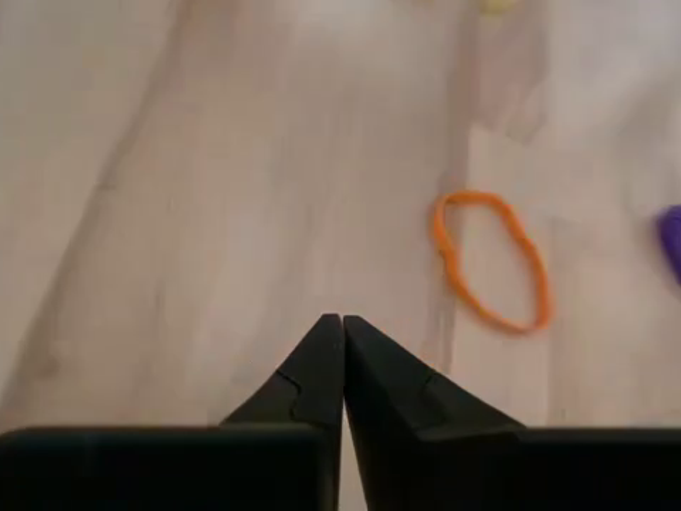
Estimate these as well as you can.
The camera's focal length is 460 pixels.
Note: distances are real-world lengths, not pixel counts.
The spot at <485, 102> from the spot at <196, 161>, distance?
approximately 14.7 centimeters
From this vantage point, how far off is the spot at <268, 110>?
approximately 18.2 centimeters
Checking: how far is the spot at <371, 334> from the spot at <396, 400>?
approximately 2.7 centimeters
